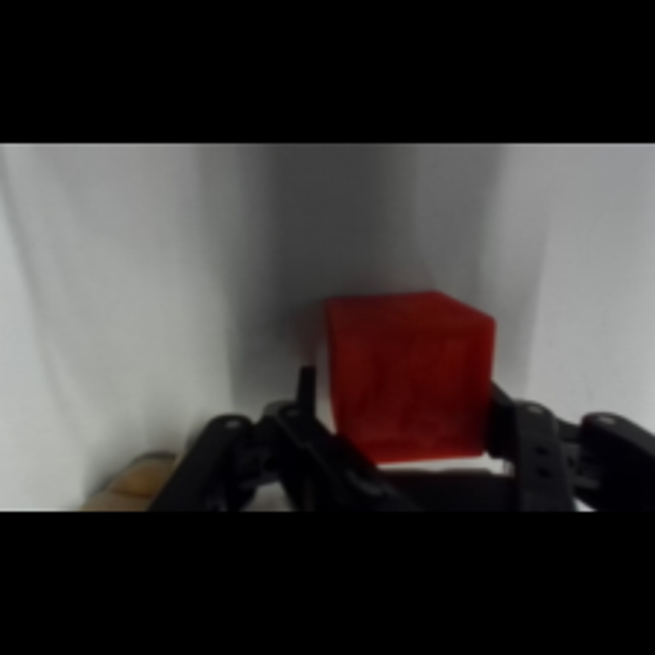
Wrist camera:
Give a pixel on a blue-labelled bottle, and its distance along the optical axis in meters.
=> No blue-labelled bottle visible.
What is the direct line distance between point (x=326, y=375) and point (x=393, y=323)? Report lengths in meters. Just the number.
=> 0.063
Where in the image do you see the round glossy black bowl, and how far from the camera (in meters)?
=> Not found.
Distance from camera to the red cube: does it exceed 0.3 meters? Return a boolean.
=> False
